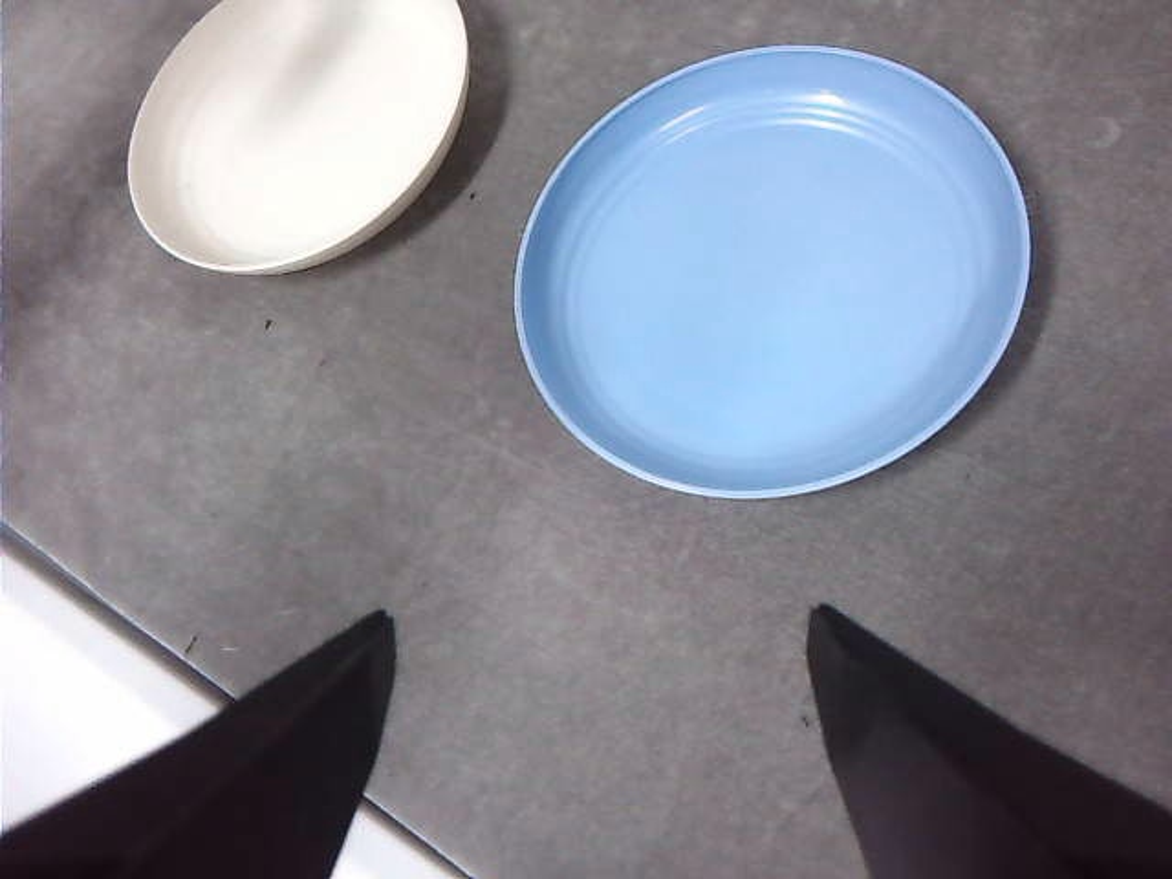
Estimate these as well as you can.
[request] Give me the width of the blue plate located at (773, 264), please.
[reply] 8 in.
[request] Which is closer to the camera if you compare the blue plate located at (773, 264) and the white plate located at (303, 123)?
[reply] The blue plate.
